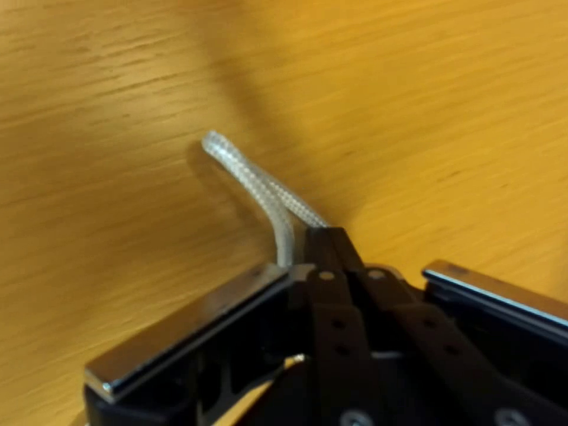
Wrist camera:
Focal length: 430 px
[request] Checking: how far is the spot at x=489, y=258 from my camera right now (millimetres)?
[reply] 206 mm
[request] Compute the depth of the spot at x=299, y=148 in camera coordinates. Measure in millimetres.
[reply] 168 mm
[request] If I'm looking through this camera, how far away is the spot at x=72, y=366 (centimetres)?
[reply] 14.5 cm
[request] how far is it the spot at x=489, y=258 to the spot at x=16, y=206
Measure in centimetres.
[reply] 19.5 cm
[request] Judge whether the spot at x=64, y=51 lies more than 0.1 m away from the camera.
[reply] yes
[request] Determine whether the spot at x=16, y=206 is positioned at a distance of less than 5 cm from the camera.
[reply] no
